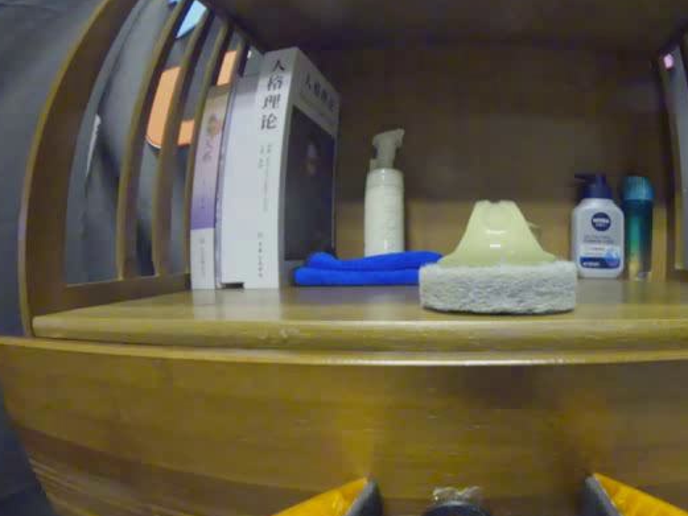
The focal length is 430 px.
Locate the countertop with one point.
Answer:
(680, 316)

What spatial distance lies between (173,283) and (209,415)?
10.18 inches

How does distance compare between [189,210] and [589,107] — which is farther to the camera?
[589,107]

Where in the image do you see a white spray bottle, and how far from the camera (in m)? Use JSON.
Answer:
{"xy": [383, 197], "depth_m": 0.463}

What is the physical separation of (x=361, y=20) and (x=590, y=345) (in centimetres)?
51.2

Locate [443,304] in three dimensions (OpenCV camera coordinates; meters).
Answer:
(0.042, 0.022, 0.175)

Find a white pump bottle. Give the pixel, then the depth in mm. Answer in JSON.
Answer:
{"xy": [598, 226], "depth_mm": 407}

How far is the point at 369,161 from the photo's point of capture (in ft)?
1.700

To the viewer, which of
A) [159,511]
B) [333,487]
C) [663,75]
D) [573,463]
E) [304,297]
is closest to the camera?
[573,463]

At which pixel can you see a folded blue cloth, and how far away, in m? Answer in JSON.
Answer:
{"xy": [365, 267], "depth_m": 0.367}

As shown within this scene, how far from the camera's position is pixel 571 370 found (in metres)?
0.117

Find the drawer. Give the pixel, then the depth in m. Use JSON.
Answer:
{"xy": [469, 438], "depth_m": 0.124}

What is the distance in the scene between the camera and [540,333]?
13.2 centimetres

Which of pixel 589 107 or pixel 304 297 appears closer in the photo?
pixel 304 297

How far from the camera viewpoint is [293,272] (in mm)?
398

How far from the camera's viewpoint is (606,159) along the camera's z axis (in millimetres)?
438

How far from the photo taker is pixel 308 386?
139 mm

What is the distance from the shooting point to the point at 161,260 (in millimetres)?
372

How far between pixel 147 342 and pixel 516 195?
1.418ft

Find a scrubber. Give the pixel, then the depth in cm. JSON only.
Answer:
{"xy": [498, 264], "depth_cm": 16.6}

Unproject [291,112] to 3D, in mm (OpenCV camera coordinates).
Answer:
(-60, -158, 385)

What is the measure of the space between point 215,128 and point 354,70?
235mm

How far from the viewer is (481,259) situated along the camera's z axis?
0.171m
